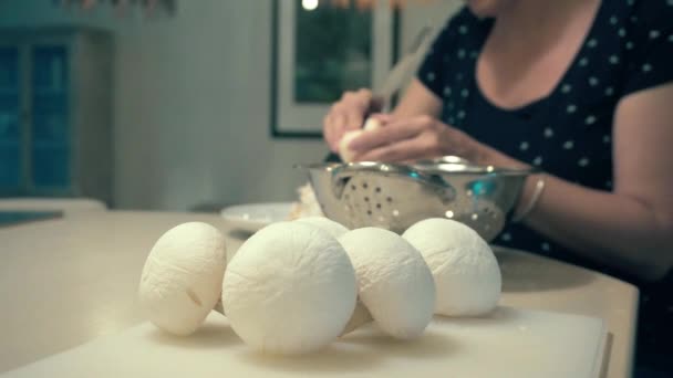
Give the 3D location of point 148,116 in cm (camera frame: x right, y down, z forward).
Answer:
(-87, -34, 328)

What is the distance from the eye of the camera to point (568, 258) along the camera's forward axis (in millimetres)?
893

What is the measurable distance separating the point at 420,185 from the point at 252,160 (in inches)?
103

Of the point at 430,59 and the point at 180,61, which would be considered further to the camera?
the point at 180,61

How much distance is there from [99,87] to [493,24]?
243cm

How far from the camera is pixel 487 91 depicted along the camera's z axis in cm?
111

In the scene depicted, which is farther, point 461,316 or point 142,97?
point 142,97

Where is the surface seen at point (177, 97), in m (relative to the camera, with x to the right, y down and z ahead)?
(-0.73, -0.42, 3.24)

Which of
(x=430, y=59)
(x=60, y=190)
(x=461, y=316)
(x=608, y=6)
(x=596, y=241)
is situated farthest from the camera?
(x=60, y=190)

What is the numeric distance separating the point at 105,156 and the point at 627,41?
273cm

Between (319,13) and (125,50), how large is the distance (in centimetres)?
95

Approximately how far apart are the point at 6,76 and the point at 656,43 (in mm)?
3032

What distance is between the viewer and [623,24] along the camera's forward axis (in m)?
0.93

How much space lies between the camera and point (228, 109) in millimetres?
3201

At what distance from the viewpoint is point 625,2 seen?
0.93 meters

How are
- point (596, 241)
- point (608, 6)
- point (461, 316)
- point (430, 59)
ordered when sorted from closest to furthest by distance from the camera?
point (461, 316)
point (596, 241)
point (608, 6)
point (430, 59)

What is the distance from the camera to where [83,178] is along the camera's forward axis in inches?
122

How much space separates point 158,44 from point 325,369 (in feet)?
10.2

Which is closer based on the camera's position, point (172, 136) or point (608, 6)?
point (608, 6)

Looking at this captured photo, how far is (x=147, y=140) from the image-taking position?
10.8 feet

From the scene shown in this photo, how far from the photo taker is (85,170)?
3123 millimetres

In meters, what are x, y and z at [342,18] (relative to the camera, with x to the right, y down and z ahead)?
(0.03, -0.73, 3.01)

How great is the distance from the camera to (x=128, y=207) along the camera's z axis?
3.35 metres
